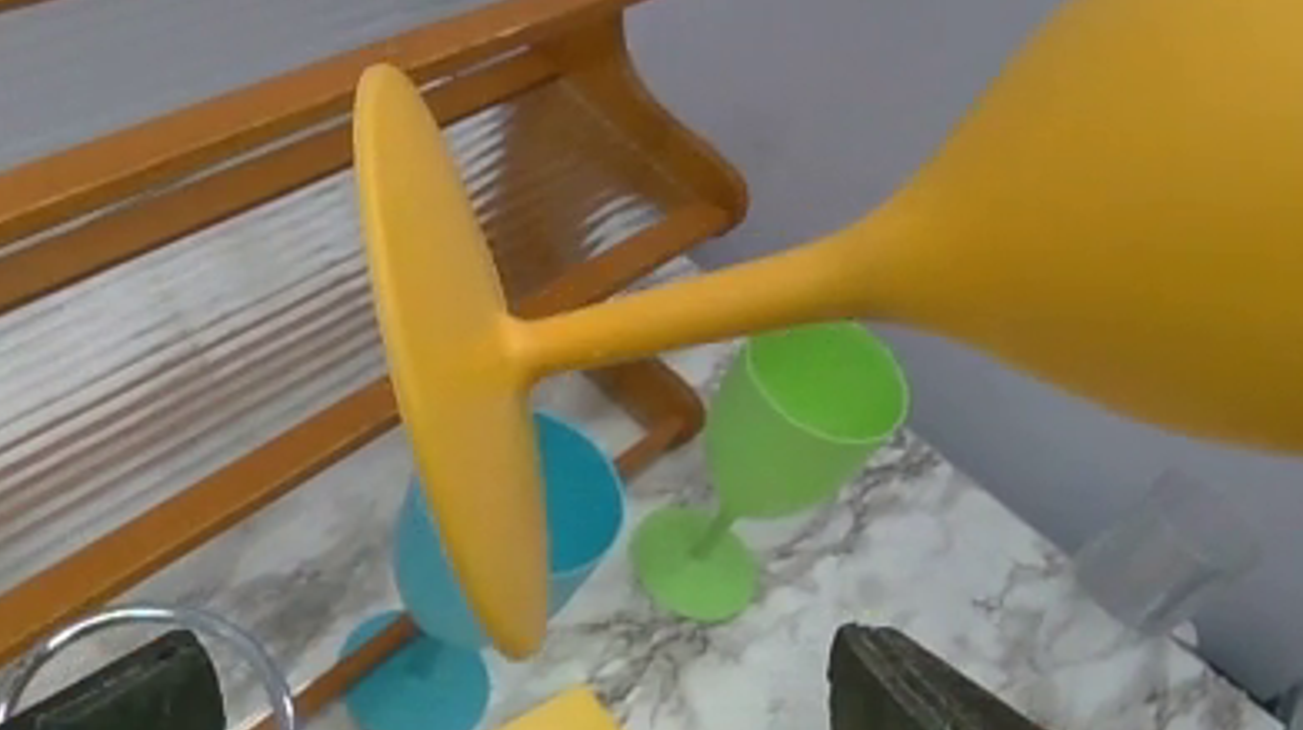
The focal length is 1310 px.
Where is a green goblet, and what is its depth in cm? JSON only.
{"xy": [791, 468], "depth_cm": 60.5}
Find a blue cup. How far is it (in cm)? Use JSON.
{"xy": [421, 701], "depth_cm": 62.1}
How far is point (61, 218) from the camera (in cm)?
34.6
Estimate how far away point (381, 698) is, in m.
0.615
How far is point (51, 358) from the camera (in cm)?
65.4
